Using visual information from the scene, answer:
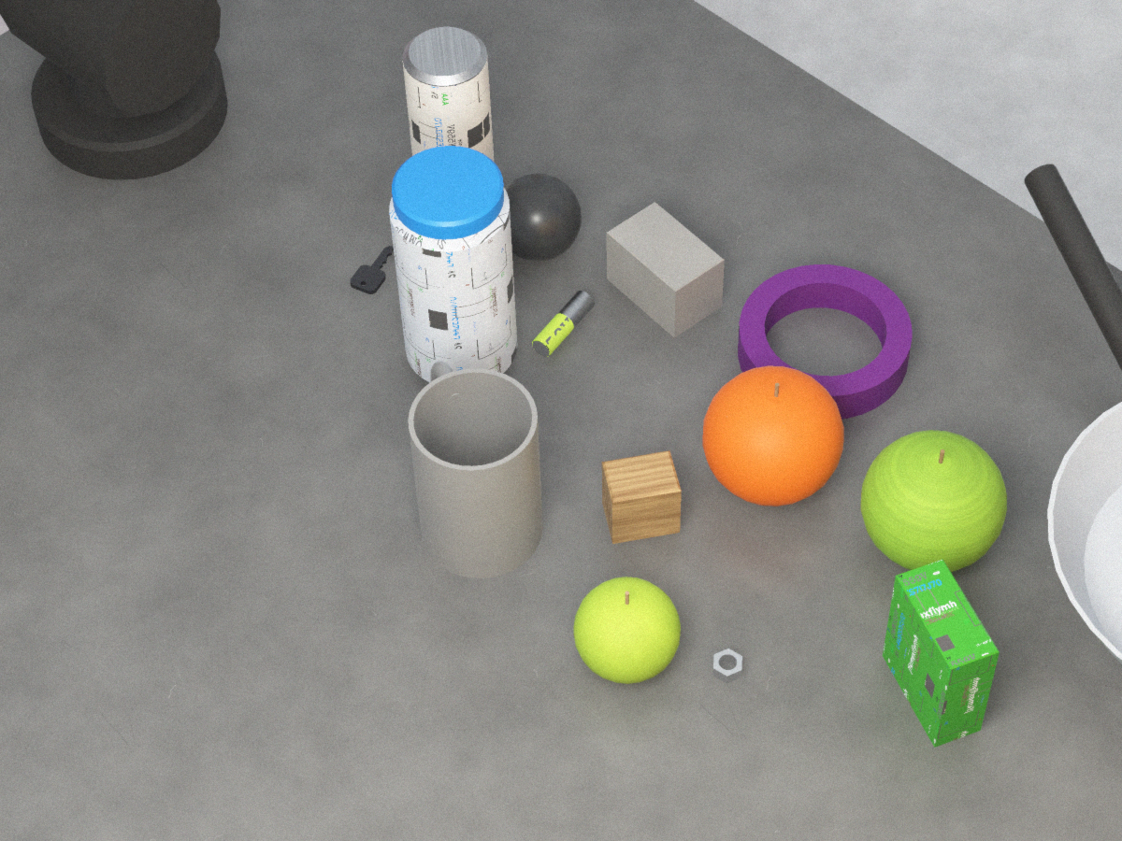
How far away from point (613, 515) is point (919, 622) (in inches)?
7.90

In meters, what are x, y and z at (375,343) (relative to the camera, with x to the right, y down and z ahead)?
(-0.118, -0.049, 1.467)

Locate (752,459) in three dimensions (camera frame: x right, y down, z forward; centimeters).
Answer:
(11.0, 2.2, 132.9)

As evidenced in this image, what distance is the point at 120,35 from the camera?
4.792 feet

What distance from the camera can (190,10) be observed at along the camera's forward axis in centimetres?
149.9

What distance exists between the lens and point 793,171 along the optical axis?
155.2 centimetres

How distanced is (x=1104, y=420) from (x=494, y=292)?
1.213ft

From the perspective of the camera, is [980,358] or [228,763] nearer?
[228,763]

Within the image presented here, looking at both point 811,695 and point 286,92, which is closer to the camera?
point 811,695

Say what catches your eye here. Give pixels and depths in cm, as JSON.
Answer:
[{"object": "box", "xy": [939, 652], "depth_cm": 122.2}, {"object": "block", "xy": [640, 496], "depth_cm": 133.4}]

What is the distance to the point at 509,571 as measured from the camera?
1356mm

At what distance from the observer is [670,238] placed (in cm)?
145.4

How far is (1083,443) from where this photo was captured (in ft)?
4.435

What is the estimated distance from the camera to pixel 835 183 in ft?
5.066

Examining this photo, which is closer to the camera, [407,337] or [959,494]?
[959,494]

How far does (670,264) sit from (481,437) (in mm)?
177

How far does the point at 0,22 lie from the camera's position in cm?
255.4

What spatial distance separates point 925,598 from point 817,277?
29.1cm
